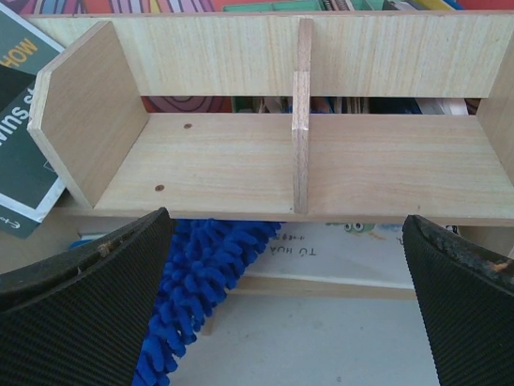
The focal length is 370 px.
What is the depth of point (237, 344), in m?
0.48
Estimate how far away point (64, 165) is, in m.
0.29
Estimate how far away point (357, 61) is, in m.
0.36
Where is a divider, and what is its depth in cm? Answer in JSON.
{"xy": [301, 97], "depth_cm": 25.4}
